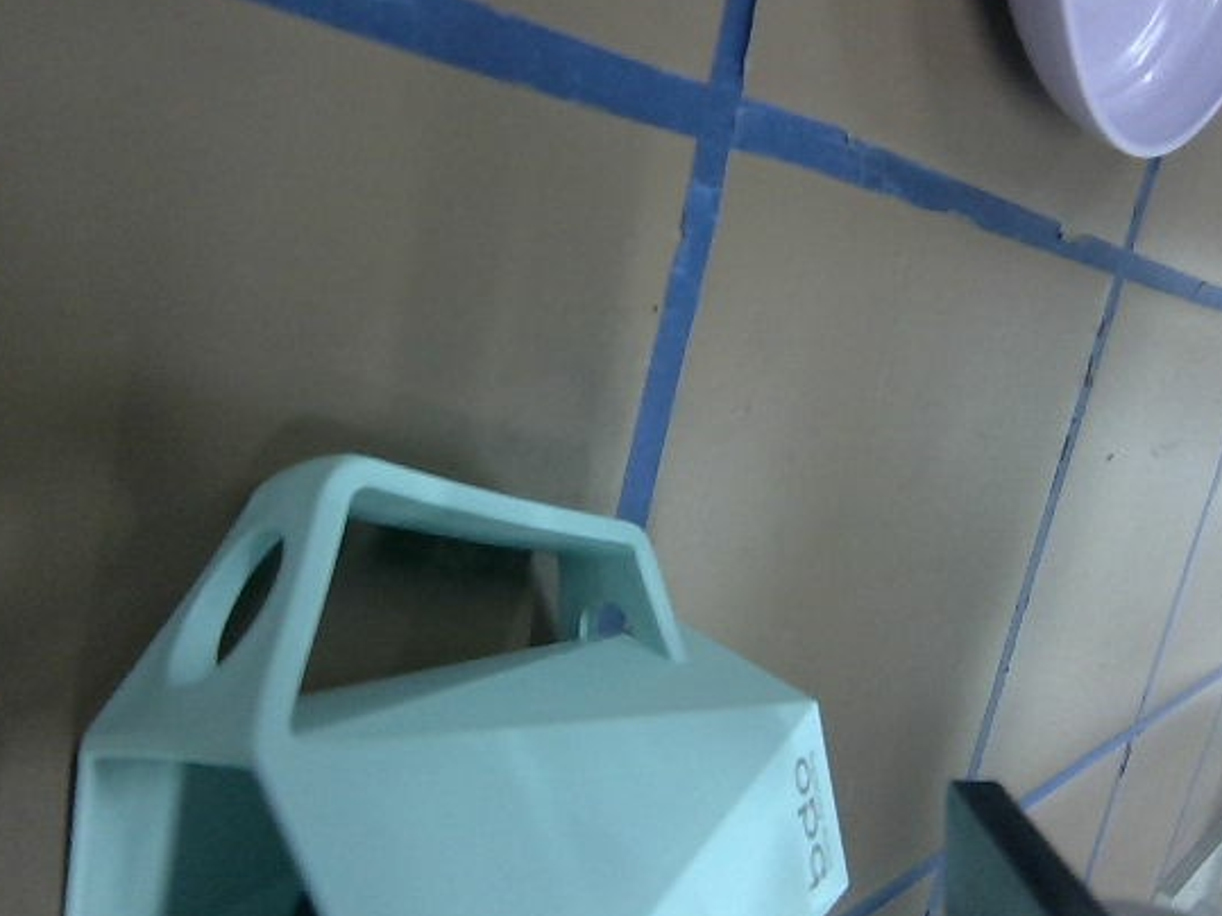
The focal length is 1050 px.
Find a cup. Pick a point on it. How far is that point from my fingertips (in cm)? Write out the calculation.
Where the fingertips would meet: pixel (672, 823), depth ≈ 16.0 cm
Cup: pixel (542, 808), depth ≈ 13.3 cm
Ahead = object depth - fingertip depth = 13.3 - 16.0 = -2.7 cm
Right of the fingertips ≈ -1.8 cm
Down from the fingertips ≈ -1.2 cm
Straight-line distance = √(ahead² + right² + down²) = √((-2.7)² + (-1.8)² + (-1.2)²) = 3.5 cm
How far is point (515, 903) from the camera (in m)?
0.121
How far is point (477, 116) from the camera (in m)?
0.160
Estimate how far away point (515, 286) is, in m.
0.175
